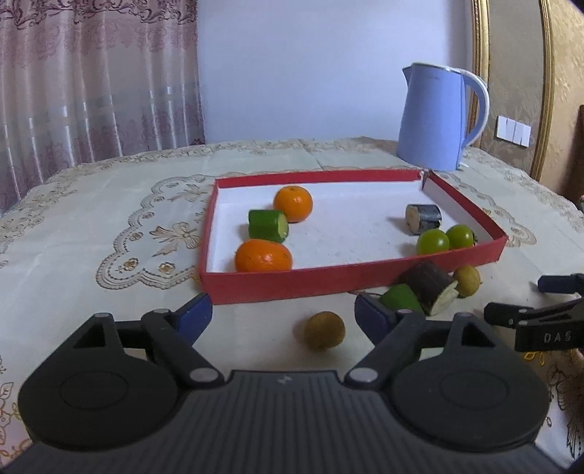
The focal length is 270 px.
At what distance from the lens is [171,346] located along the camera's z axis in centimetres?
7.2

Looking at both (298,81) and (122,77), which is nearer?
(122,77)

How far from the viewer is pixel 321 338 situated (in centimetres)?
16.2

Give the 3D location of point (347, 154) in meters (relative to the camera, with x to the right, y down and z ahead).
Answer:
(0.136, -0.169, 0.567)

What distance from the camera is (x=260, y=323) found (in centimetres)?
19.0

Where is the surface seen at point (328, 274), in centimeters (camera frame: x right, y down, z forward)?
(3.2, 3.2, 19.8)

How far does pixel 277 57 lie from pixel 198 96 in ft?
1.464

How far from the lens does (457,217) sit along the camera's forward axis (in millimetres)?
313

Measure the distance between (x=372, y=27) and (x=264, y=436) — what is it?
122.5cm

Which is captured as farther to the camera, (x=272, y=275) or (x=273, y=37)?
(x=273, y=37)

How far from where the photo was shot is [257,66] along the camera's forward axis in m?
1.059

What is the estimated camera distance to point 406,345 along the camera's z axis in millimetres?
73

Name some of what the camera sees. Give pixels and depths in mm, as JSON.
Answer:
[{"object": "yellow round fruit", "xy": [466, 280], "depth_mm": 194}, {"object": "small yellow-brown fruit", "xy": [324, 330], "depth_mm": 163}, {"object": "light blue kettle", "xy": [436, 117], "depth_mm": 461}, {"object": "red-walled tray", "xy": [277, 283], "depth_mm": 197}]

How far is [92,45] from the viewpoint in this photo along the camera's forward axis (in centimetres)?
59.5

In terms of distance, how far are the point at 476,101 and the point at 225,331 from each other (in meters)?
1.093

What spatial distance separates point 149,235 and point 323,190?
23.0 cm

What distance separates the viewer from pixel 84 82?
65.5cm

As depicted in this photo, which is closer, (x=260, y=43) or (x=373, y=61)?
(x=373, y=61)
